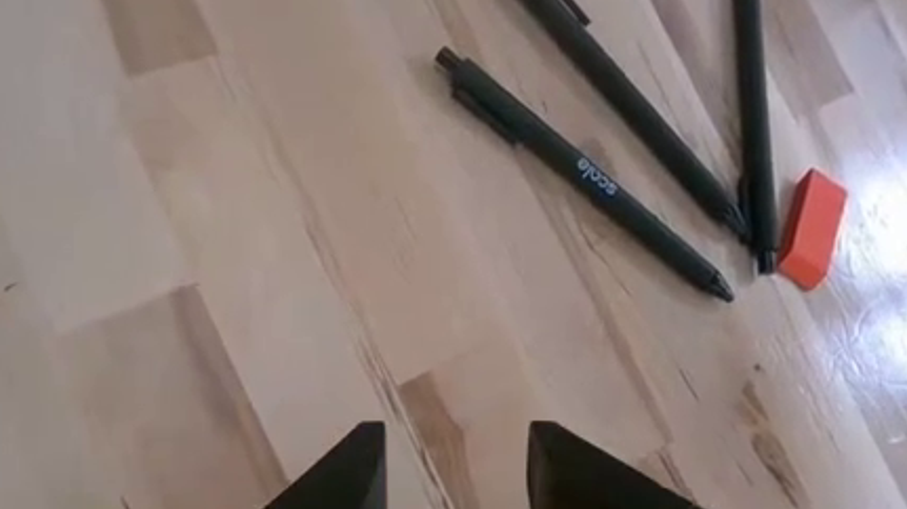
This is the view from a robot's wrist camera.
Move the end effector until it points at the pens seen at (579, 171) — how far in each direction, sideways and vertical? Right: 0.054 metres, up: 0.022 metres.
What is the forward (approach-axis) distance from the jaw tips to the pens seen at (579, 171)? 0.158 metres.
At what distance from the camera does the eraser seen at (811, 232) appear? 0.281 metres.
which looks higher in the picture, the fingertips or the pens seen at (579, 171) The pens seen at (579, 171).
